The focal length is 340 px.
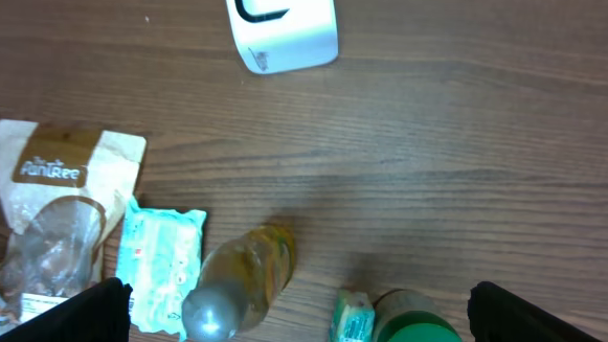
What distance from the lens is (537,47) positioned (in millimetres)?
319

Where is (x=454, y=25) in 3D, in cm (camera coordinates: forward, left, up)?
(33.0, -14.8, 14.3)

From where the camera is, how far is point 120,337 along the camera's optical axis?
92mm

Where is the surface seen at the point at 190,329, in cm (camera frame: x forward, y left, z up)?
(17.2, 5.7, -8.1)

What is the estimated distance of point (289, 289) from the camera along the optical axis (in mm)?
331

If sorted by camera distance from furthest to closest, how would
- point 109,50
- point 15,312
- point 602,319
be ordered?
point 109,50 → point 15,312 → point 602,319

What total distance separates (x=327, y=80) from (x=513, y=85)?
0.178 metres

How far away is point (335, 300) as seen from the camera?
0.325 m

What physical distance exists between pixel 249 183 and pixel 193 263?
9.4 cm

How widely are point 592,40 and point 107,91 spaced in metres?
0.489

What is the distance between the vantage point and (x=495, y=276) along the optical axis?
31.0 centimetres

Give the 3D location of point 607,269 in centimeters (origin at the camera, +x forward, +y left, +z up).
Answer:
(30.0, -27.4, -8.9)

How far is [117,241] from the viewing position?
354 millimetres

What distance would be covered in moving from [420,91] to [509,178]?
117mm

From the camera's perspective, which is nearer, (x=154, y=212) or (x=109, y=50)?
(x=154, y=212)

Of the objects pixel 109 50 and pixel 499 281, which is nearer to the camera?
pixel 499 281

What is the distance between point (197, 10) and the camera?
0.361 m

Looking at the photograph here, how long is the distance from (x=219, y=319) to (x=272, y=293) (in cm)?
6.8

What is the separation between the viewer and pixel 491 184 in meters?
0.316

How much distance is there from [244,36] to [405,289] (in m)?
0.271

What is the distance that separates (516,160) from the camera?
315 mm

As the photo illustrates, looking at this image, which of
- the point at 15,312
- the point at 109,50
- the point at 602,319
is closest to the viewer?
the point at 602,319
